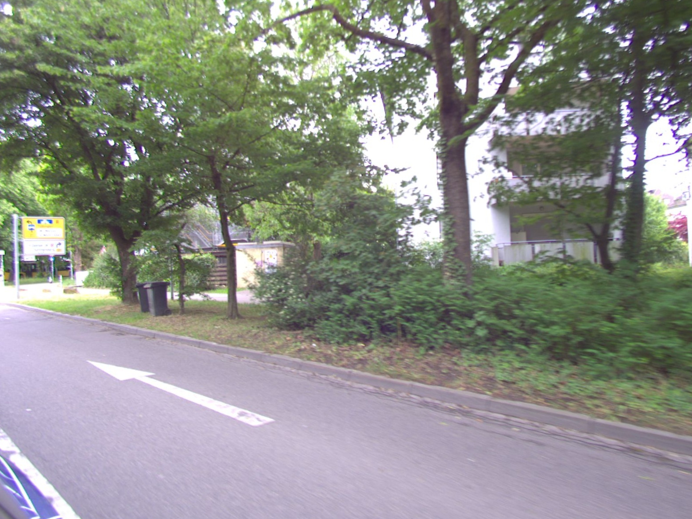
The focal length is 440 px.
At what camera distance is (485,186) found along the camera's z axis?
19795 millimetres

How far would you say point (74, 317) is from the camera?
1525 cm

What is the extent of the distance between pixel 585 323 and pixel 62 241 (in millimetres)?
23368

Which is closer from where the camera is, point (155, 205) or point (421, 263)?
point (421, 263)

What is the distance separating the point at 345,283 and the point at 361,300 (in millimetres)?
504

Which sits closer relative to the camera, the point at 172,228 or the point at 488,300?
the point at 488,300

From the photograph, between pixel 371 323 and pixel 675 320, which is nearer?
pixel 675 320

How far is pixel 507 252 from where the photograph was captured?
61.0 ft

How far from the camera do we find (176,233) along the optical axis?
648 inches

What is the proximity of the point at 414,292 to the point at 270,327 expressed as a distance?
457 cm

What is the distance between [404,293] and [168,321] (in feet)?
25.8

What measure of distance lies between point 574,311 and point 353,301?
3219mm

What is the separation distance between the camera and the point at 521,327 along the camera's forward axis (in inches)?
213

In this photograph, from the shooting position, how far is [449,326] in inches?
244

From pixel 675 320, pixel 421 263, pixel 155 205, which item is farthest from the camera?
pixel 155 205

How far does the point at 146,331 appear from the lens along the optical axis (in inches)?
433

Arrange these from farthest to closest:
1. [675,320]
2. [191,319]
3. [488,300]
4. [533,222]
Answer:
[191,319]
[533,222]
[488,300]
[675,320]

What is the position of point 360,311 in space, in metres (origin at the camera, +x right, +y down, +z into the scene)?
(0.24, 0.81, 7.04)

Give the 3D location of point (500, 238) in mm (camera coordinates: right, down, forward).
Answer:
(6991, -927, 19607)

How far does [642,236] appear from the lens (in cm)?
596

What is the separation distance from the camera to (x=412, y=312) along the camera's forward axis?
20.7 feet

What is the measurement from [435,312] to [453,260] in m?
0.78

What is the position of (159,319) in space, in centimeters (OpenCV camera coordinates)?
(-506, 158, 1228)
